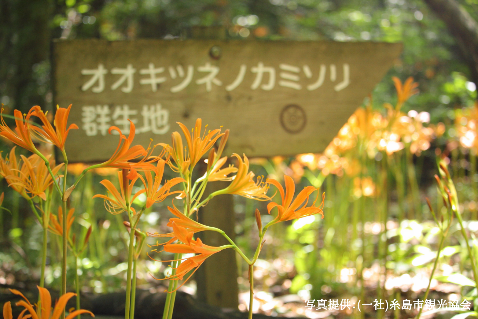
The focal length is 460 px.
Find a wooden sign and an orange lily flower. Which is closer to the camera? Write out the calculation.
Wooden sign: pixel (216, 92), depth ~ 83.8 cm
Orange lily flower: pixel (189, 250), depth ~ 45.1 cm
Comparison: 45.1 < 83.8
Answer: orange lily flower
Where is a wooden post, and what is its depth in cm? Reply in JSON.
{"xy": [223, 219], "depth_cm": 88.1}
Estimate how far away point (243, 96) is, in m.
0.85
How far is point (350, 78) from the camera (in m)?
0.90
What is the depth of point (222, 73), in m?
0.84
